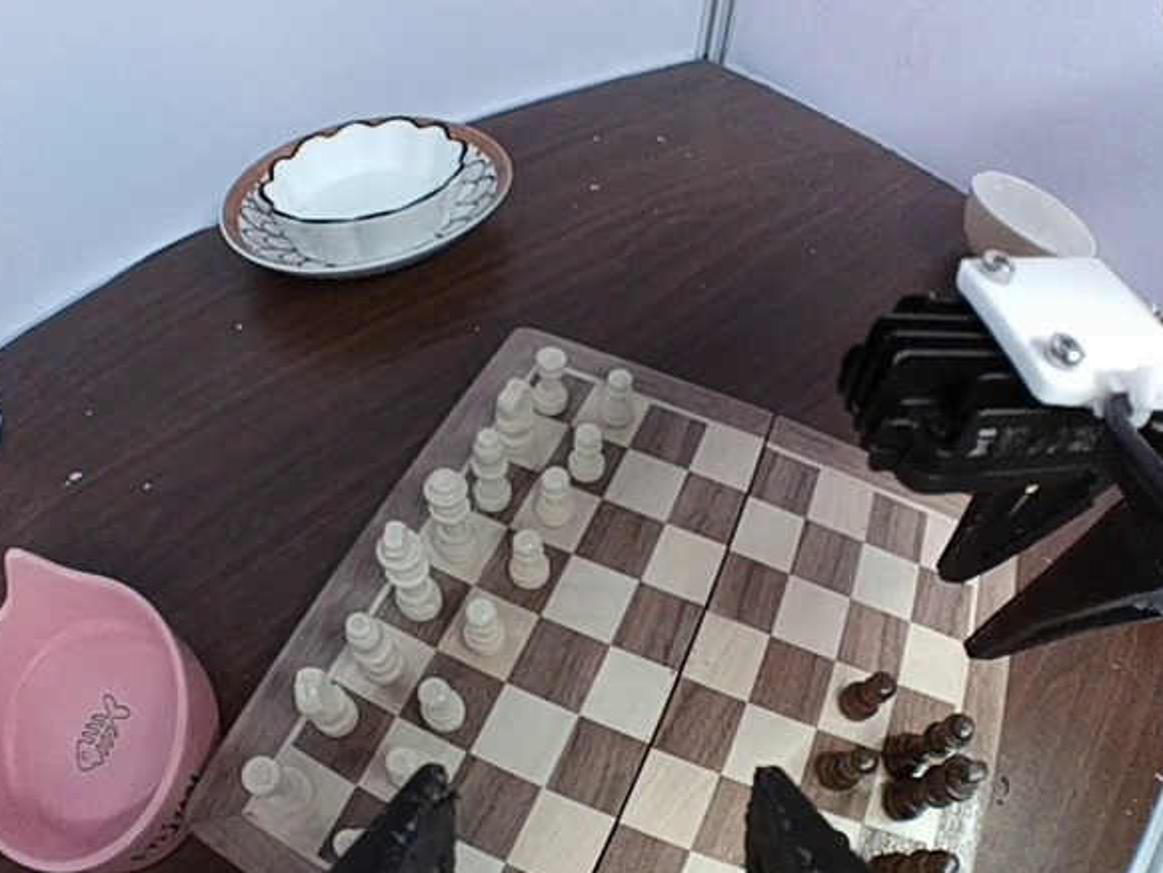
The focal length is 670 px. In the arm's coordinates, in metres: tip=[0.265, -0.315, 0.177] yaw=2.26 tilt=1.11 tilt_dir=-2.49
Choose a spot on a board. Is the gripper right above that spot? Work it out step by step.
Board: at (740, 572)
Spot straight below the gripper: (570, 864)
Offset right in the image ≈ 0.068 m
Offset up in the image ≈ 0.117 m
Image right, in the arm's axes = (cos(yaw), sin(yaw)) = (cos(2.26), sin(2.26)) = (-0.636, 0.772)
Image up, in the arm's axes = (-sin(yaw), cos(yaw)) = (-0.772, -0.636)
Move = offset right × image right + offset up × image up = 0.068 × (-0.636, 0.772) + 0.117 × (-0.772, -0.636) = (-0.134, -0.022) m
Target = tip + move = (0.265, -0.315) + (-0.134, -0.022) = (0.131, -0.337) m
Length of the move = √((-0.134)² + (-0.022)²) = 0.136 m
Lined up (within 0.02 m)? 0.136 ≥ 0.02, so no
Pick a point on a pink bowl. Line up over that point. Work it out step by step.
Pink bowl: at (78, 712)
Spot straight below the gripper: (570, 864)
Offset right in the image ≈ -0.218 m
Offset up in the image ≈ 0.032 m
Image right, in the arm's axes = (cos(yaw), sin(yaw)) = (cos(2.26), sin(2.26)) = (-0.636, 0.772)
Image up, in the arm's axes = (-sin(yaw), cos(yaw)) = (-0.772, -0.636)
Move = offset right × image right + offset up × image up = -0.218 × (-0.636, 0.772) + 0.032 × (-0.772, -0.636) = (0.114, -0.189) m
Target = tip + move = (0.265, -0.315) + (0.114, -0.189) = (0.379, -0.504) m
Length of the move = √(0.114² + (-0.189)²) = 0.221 m
Lined up to begin with (within 0.02 m)? 0.221 ≥ 0.02, so no
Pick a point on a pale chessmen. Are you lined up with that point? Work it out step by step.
Pale chessmen: at (322, 700)
Spot straight below the gripper: (570, 864)
Offset right in the image ≈ -0.083 m
Offset up in the image ≈ 0.044 m
Image right, in the arm's axes = (cos(yaw), sin(yaw)) = (cos(2.26), sin(2.26)) = (-0.636, 0.772)
Image up, in the arm's axes = (-sin(yaw), cos(yaw)) = (-0.772, -0.636)
Move = offset right × image right + offset up × image up = -0.083 × (-0.636, 0.772) + 0.044 × (-0.772, -0.636) = (0.019, -0.092) m
Target = tip + move = (0.265, -0.315) + (0.019, -0.092) = (0.284, -0.407) m
Length of the move = √(0.019² + (-0.092)²) = 0.094 m
Lined up (within 0.02 m)? 0.094 ≥ 0.02, so no
